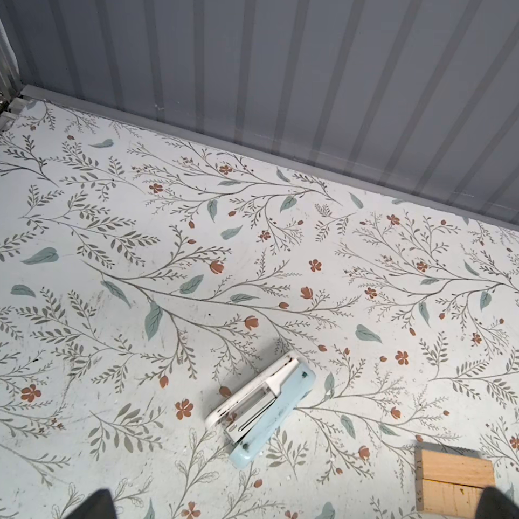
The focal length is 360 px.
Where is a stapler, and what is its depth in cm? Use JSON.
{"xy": [257, 408], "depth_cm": 32.3}
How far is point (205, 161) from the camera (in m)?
0.482
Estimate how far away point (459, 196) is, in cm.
56.7
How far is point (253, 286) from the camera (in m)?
0.409
